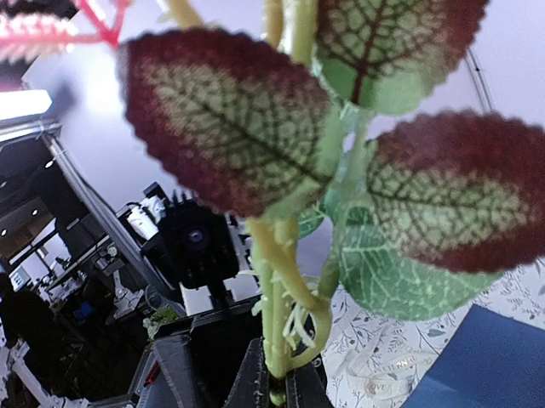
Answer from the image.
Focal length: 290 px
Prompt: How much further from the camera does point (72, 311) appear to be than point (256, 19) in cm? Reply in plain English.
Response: 200.7 centimetres behind.

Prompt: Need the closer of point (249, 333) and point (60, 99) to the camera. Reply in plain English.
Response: Point (249, 333) is closest.

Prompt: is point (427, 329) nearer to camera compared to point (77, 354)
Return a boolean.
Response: True

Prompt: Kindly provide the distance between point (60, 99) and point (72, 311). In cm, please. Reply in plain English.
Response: approx 301.2 centimetres

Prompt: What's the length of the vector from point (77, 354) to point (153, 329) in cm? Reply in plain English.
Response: The distance is about 245.2 centimetres.

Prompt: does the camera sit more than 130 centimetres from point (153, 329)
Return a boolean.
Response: False

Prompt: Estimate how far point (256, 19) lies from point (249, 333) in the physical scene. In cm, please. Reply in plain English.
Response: My estimate is 62.4 centimetres.

